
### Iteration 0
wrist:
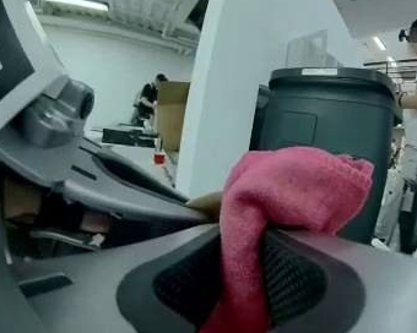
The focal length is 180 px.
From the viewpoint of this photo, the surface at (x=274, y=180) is 9.5 centimeters away.
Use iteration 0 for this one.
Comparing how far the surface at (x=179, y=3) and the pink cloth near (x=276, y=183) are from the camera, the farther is the surface at (x=179, y=3).
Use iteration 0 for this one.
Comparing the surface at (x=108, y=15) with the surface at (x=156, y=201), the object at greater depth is the surface at (x=108, y=15).

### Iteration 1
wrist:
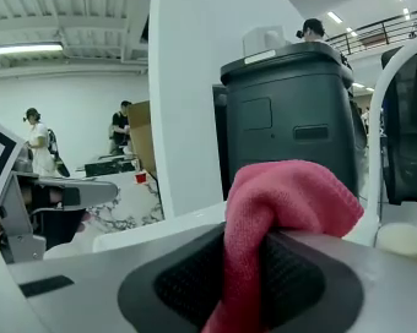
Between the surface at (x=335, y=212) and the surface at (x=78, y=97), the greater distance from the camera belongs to the surface at (x=78, y=97).
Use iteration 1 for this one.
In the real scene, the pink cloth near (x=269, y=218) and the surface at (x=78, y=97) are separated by 423.6 centimeters, point to point.
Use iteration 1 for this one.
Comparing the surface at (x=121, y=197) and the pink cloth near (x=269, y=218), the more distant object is the surface at (x=121, y=197).
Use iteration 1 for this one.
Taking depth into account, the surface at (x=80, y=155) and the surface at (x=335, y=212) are 414.6 centimeters apart.
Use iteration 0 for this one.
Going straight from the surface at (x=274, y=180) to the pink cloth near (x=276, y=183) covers 0.2 centimeters.
